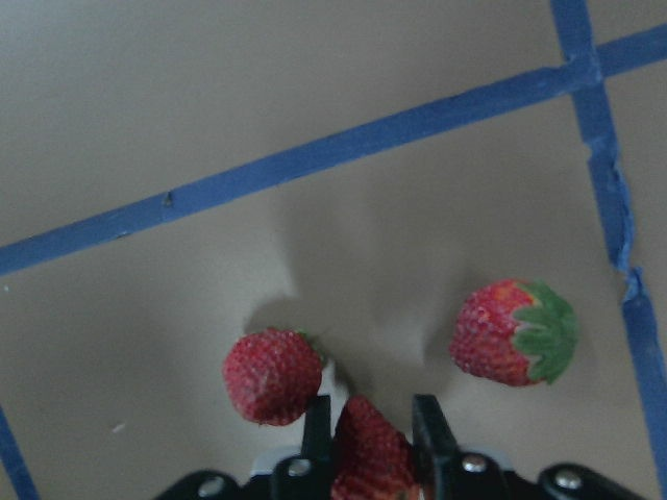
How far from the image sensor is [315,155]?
157 mm

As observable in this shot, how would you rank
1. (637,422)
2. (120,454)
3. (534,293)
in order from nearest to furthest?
1. (534,293)
2. (637,422)
3. (120,454)

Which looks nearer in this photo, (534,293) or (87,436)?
(534,293)

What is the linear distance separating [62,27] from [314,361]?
0.139 m

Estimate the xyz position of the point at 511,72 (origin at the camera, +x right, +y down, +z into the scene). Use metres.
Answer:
(0.054, -0.055, 0.147)

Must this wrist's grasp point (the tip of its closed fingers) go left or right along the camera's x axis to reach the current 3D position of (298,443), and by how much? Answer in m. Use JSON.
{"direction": "left", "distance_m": 0.025}

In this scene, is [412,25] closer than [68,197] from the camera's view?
Yes

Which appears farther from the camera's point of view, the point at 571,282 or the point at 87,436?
the point at 87,436

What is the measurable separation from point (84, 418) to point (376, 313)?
120mm

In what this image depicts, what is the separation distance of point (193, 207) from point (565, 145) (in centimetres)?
12.2

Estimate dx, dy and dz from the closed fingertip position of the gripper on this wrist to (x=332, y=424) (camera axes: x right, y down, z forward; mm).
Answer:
(-13, 4, 12)

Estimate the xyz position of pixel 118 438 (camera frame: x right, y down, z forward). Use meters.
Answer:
(-0.083, 0.072, 0.185)

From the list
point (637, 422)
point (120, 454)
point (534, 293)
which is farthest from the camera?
point (120, 454)

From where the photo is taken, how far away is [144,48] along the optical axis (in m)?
0.158

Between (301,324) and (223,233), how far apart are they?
0.041 metres

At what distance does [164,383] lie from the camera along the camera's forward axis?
0.587 feet

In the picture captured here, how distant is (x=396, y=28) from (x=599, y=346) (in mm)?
121

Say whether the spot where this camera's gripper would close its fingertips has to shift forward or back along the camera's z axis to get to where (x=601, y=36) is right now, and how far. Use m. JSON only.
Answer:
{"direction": "back", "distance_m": 0.018}

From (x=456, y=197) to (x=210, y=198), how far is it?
8.2 centimetres

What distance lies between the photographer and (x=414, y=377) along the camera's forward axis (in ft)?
0.550

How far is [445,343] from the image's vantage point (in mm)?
164

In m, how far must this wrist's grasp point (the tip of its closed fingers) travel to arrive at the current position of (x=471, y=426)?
0.036

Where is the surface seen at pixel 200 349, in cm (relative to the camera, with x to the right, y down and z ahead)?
(-4.8, 3.5, 17.5)

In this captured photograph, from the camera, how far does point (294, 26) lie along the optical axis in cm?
15.2

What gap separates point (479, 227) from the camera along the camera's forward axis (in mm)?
156

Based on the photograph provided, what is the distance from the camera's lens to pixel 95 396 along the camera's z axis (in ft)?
0.601

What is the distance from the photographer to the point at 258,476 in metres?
0.119
